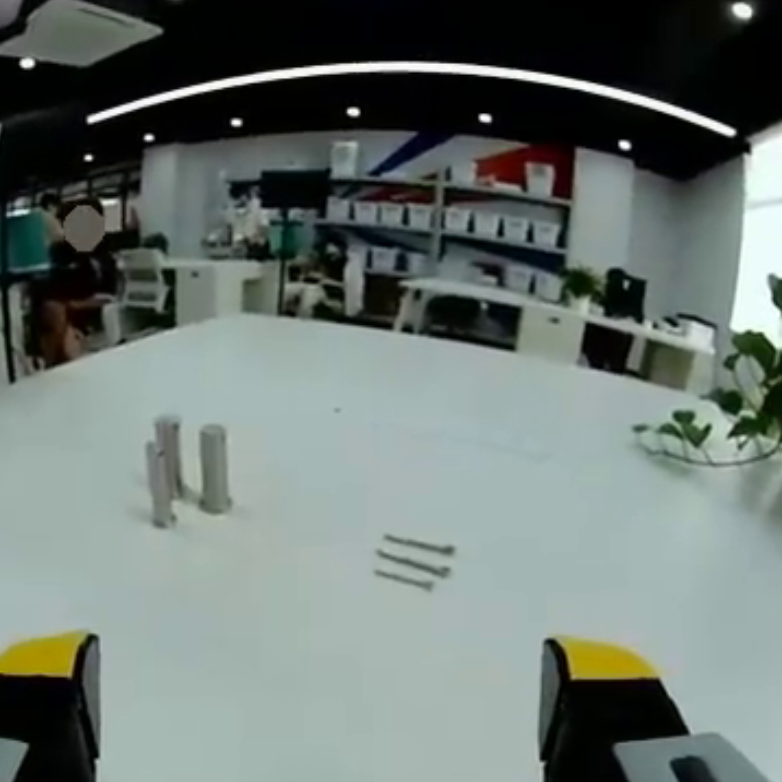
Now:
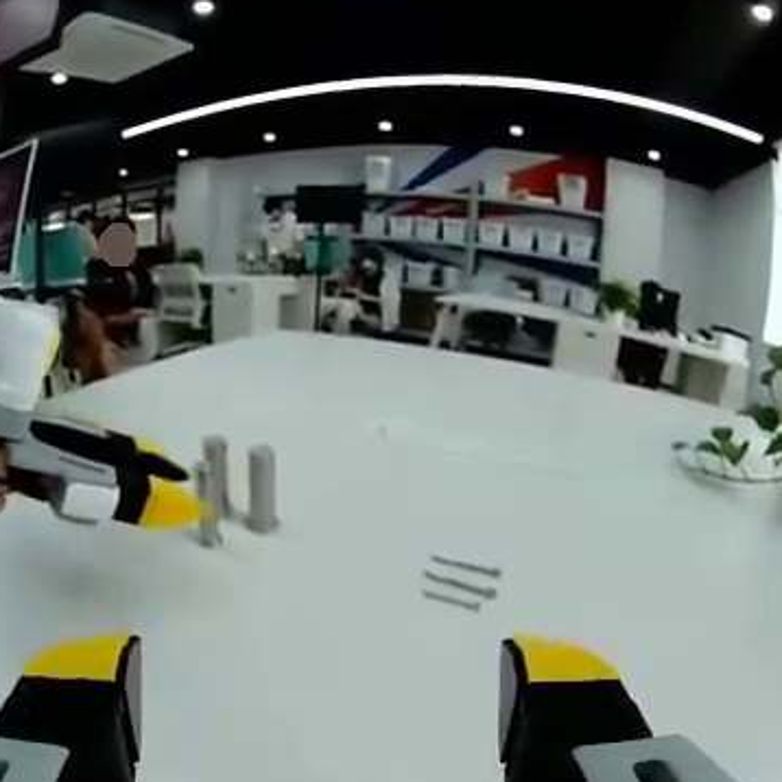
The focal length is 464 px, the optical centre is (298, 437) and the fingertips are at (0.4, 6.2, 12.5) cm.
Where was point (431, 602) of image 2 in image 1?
[383, 581]
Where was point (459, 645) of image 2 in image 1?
[415, 625]
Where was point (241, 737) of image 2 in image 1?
[198, 719]
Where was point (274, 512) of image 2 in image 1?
[226, 492]
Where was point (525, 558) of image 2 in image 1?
[484, 537]
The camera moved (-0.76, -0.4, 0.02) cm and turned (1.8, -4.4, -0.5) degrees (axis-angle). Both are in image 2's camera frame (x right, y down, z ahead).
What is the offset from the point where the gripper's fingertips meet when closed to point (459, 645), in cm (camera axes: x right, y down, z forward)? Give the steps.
Same point in image 1: (415, 625)
Lens distortion: too large to triangulate
Estimated depth ≈ 23.9 cm
Right of the camera ≈ 9.4 cm
Down from the camera ≈ 12.1 cm
Offset = (right, down, depth) - fingertips = (9.4, 12.1, 23.9) - (0.4, 6.2, 12.5) = (9.0, 5.9, 11.4) cm
Is that point where the fingertips would close? no
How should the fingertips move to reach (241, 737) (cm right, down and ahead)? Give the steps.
Same point in image 1: (198, 719)
Lens distortion: too large to triangulate
Estimated depth ≈ 18.3 cm
Right of the camera ≈ -2.7 cm
Down from the camera ≈ 14.1 cm
Offset = (right, down, depth) - fingertips = (-2.7, 14.1, 18.3) - (0.4, 6.2, 12.5) = (-3.1, 7.9, 5.8) cm
Is that point where the fingertips would close? no
